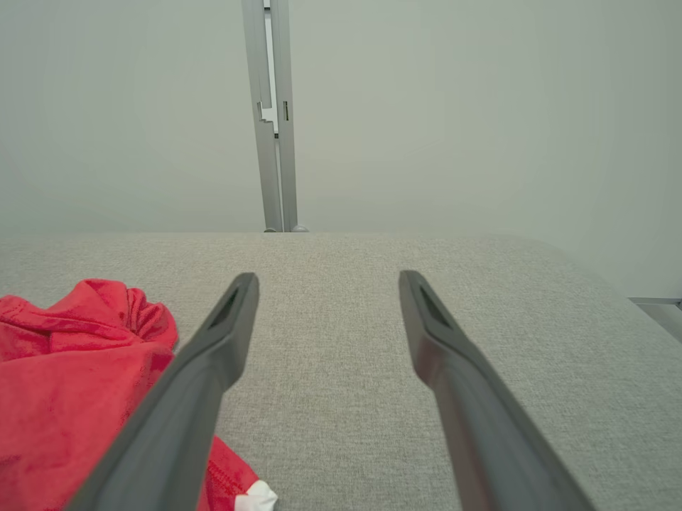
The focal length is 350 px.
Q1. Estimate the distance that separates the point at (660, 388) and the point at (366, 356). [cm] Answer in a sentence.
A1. Between the point at (660, 388) and the point at (366, 356), the distance is 22.1 centimeters.

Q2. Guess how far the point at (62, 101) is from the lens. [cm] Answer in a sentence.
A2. From the lens, the point at (62, 101) is about 64.2 centimeters away.

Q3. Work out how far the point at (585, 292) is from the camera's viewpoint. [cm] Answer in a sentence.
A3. By my estimate, the point at (585, 292) is 37.8 centimeters from the camera.

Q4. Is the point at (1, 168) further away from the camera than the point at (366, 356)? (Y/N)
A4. Y.

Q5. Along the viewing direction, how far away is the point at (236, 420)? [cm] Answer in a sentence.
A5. The point at (236, 420) has a depth from the camera of 22.0 centimeters.

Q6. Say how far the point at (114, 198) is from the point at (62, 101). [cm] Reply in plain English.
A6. Straight-line distance, the point at (114, 198) to the point at (62, 101): 21.3 centimeters.

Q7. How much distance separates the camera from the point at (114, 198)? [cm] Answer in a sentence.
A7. The camera sees the point at (114, 198) at a depth of 74.1 centimeters.

